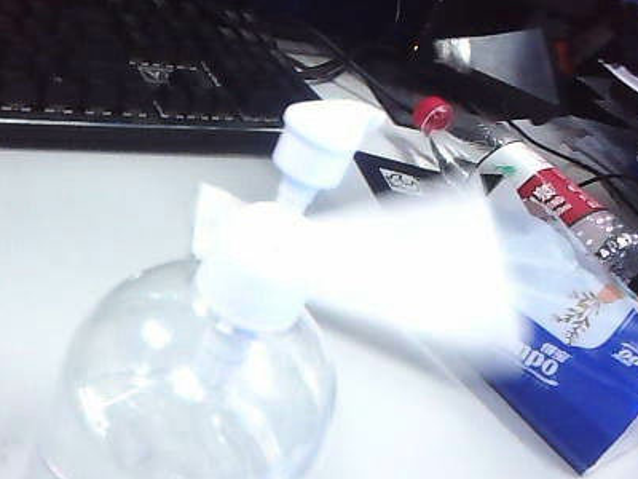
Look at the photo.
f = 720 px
[request] depth from camera for the red-capped plastic bottle @ (555, 193)
A. 52.9cm
B. 105.0cm
[reply] A
[request] Let me know whether pixel (55, 91) is farther from the camera than 51cm.
A. No
B. Yes
[reply] A
[request] Please identify which of pixel (174, 425) and pixel (618, 441) is nearest the camera.
A. pixel (174, 425)
B. pixel (618, 441)
[reply] A
